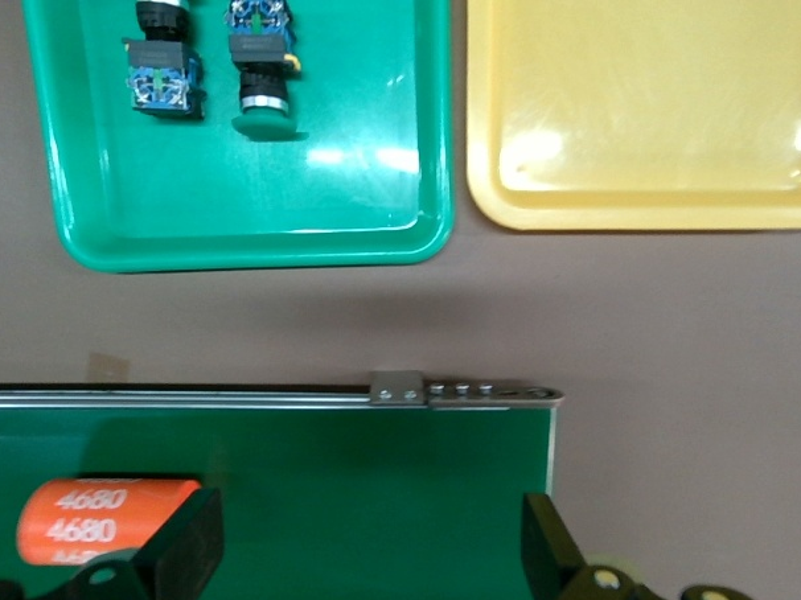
<question>Report the 3D vector pointing from the gripper's fingertips to the orange cylinder. Axes: x right, y up, z forward. Units: cm.</question>
<answer>(-17.4, -5.2, 11.7)</answer>
